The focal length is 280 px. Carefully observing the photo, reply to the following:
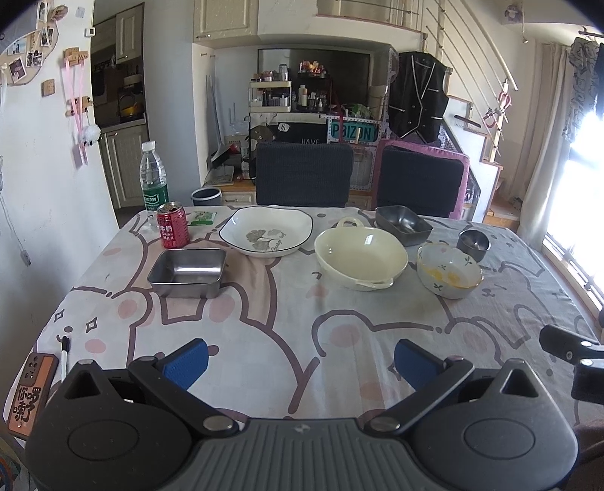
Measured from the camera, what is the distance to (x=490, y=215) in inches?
89.01

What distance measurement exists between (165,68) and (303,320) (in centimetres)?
223.7

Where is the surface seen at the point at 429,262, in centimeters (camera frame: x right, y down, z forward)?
(28.0, -2.9, 56.8)

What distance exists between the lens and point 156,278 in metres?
0.465

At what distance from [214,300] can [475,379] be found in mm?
444

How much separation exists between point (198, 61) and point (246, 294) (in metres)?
2.155

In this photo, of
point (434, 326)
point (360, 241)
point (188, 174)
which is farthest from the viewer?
point (188, 174)

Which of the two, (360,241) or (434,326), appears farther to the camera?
(360,241)

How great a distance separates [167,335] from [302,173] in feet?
2.812

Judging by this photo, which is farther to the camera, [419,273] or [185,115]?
[185,115]

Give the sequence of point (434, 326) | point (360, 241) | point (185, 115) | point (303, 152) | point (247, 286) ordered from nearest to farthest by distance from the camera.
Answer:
point (434, 326)
point (247, 286)
point (360, 241)
point (303, 152)
point (185, 115)

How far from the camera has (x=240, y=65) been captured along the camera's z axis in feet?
6.317

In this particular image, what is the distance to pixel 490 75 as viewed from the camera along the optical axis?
1.463 m

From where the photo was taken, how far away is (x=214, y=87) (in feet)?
6.625

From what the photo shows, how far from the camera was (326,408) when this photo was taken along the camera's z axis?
325 millimetres

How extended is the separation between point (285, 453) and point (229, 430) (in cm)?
1.5

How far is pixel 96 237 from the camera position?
3.373 ft

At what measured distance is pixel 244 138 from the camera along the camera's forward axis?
2.283m

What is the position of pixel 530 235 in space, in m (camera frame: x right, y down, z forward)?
(2.366, -0.412, 2.168)

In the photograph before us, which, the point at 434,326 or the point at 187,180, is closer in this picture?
the point at 434,326

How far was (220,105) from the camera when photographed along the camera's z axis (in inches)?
85.43

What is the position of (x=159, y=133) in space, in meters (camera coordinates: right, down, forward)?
(-1.149, -1.159, 1.884)

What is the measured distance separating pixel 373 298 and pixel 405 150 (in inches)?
35.67
